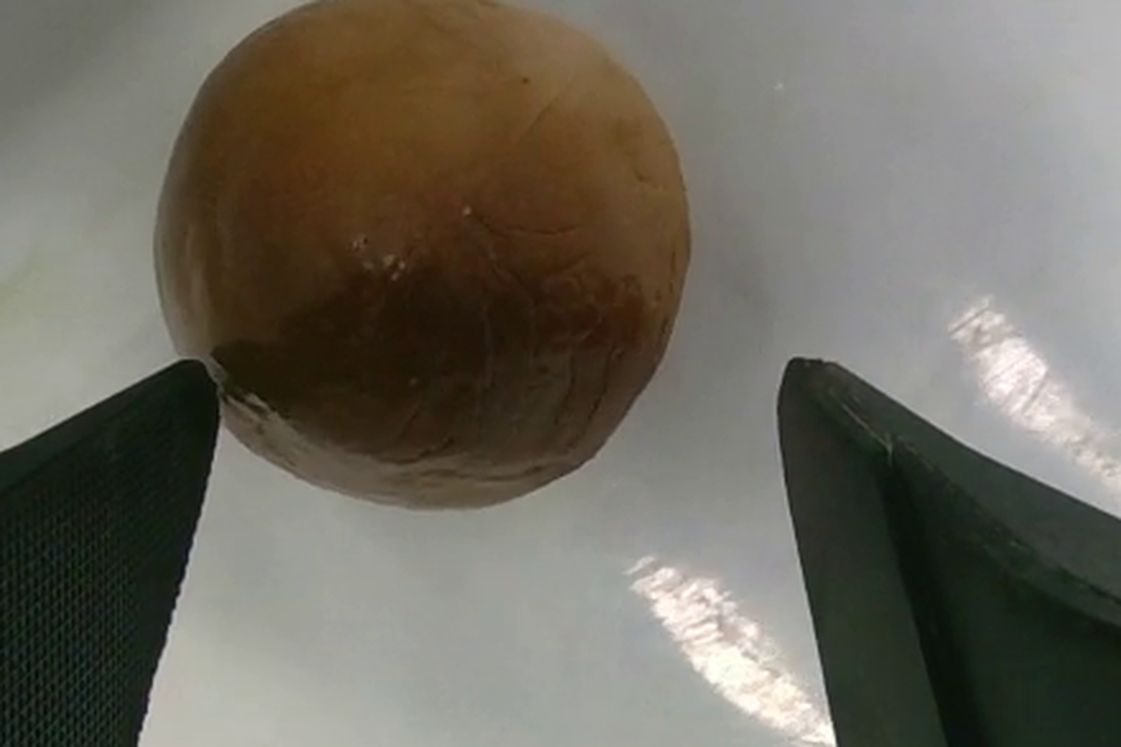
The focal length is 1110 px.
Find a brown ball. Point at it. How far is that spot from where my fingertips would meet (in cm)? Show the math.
Where the fingertips would meet: pixel (495, 383), depth ≈ 14.9 cm
Brown ball: pixel (424, 207), depth ≈ 12.8 cm
Forward = object depth − fingertip depth = 12.8 − 14.9 = -2.1 cm
Right of the fingertips ≈ -0.7 cm
Down from the fingertips ≈ -2.3 cm
Straight-line distance = √(forward² + right² + down²) = √((-2.1)² + (-0.7)² + (-2.3)²) = 3.2 cm
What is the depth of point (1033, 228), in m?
0.16
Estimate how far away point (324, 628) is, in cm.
18.6
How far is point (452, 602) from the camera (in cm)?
18.1
